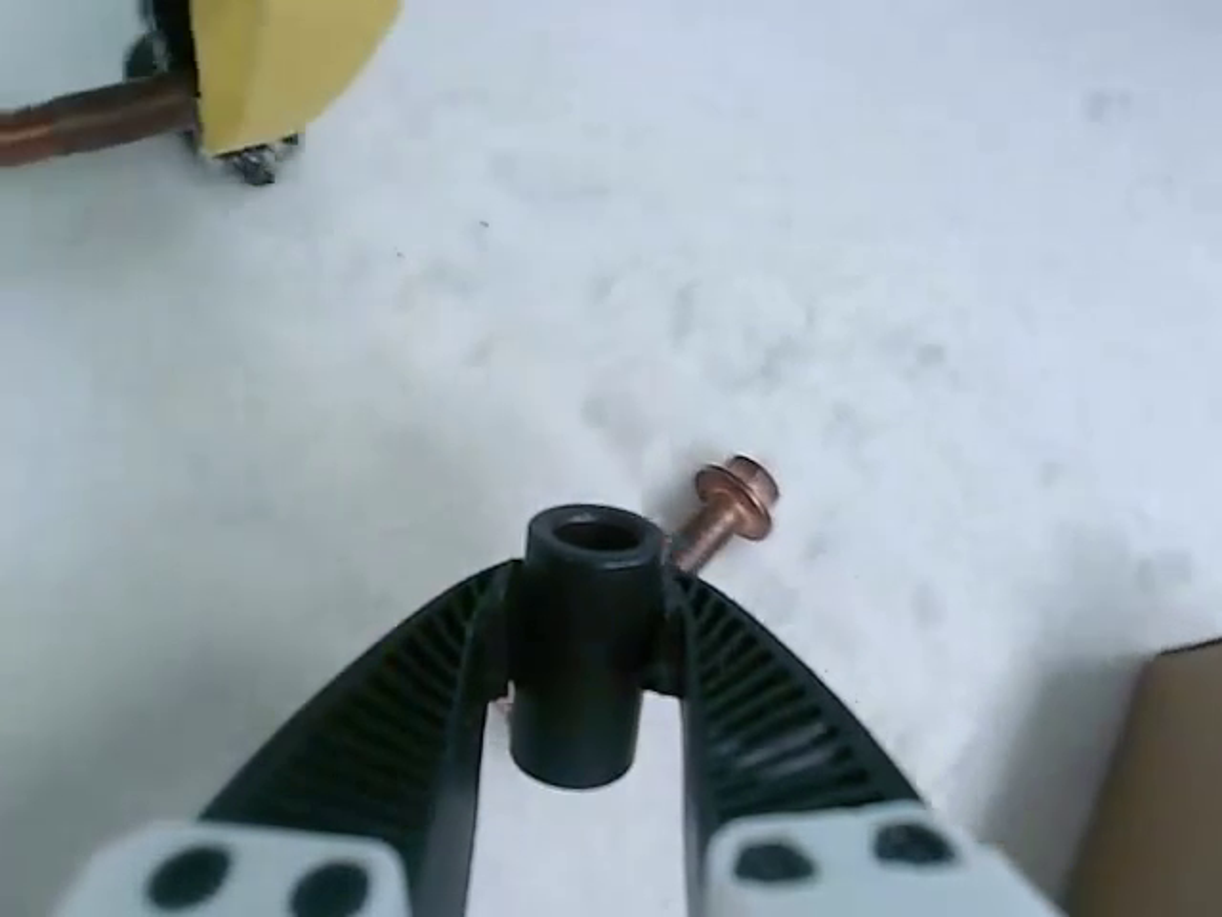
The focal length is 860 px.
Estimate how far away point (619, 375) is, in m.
0.205
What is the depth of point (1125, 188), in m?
0.279
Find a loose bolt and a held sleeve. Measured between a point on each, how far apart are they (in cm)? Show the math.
Loose bolt: at (730, 505), depth ≈ 18.7 cm
Held sleeve: at (577, 660), depth ≈ 12.2 cm
Difference in the image plane ≈ 3.5 cm
Depth difference = 18.7 - 12.2 = 6.5 cm
Straight-line distance = √(difference in the image plane² + depth difference²) = √(3.5² + 6.5²) = 7.4 cm
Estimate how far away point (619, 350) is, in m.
0.207
